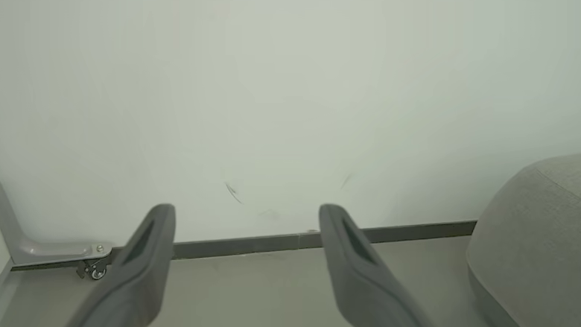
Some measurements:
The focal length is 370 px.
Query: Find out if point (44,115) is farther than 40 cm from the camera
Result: yes
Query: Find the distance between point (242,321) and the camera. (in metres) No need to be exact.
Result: 0.74 m
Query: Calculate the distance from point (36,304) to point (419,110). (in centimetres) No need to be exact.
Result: 96 cm
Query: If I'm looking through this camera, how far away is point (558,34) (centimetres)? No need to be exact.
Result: 83 cm
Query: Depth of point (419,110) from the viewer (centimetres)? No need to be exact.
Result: 86 cm
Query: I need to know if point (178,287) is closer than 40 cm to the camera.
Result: no
